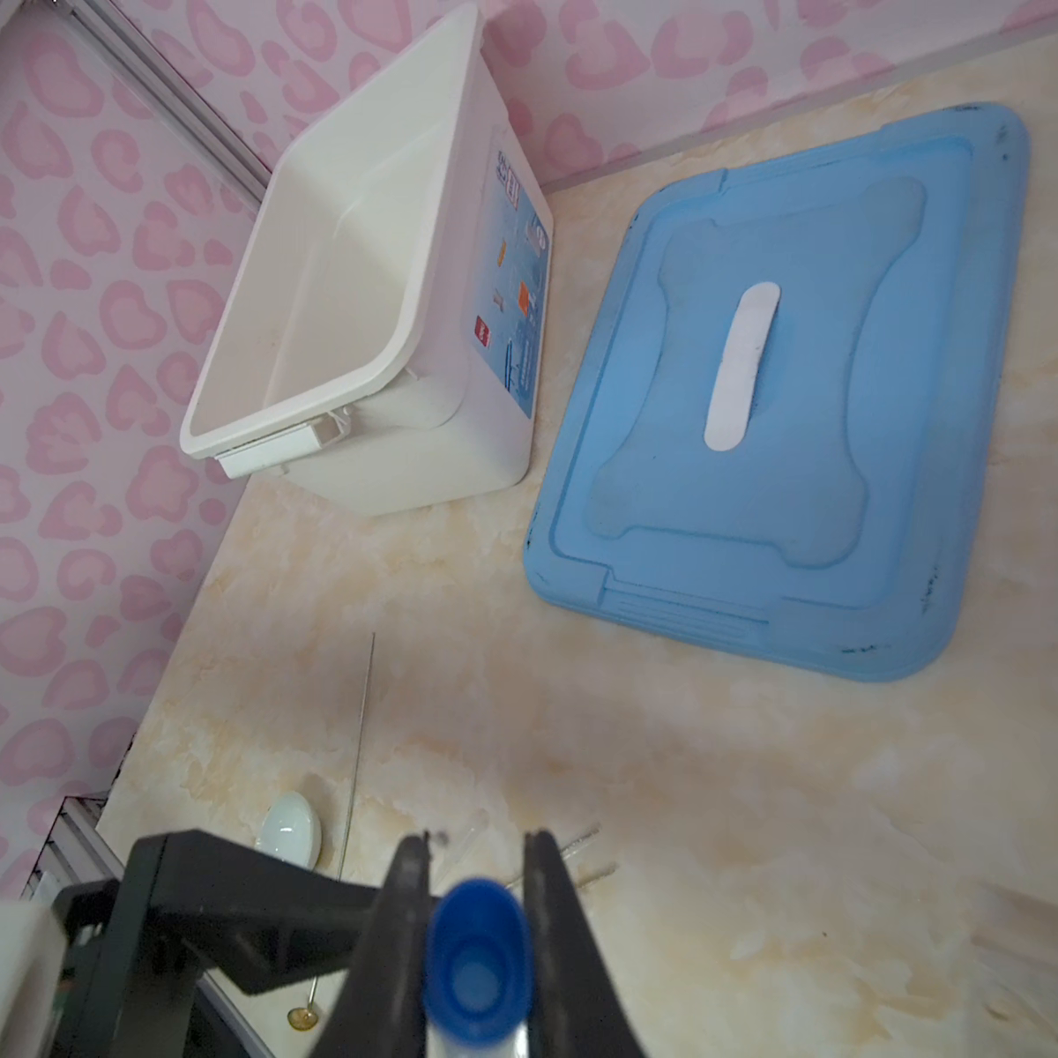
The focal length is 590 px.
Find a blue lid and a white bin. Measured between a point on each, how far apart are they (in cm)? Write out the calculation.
Blue lid: at (785, 548), depth ≈ 31.7 cm
White bin: at (367, 383), depth ≈ 32.5 cm
Gap across the image ≈ 24.0 cm
Depth gap = 32.5 − 31.7 = 0.8 cm
Distance = √(gap across the image² + depth gap²) = √(24.0² + 0.8²) = 24.0 cm
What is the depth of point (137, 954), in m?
0.142
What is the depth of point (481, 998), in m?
0.071
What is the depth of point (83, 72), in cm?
63.4
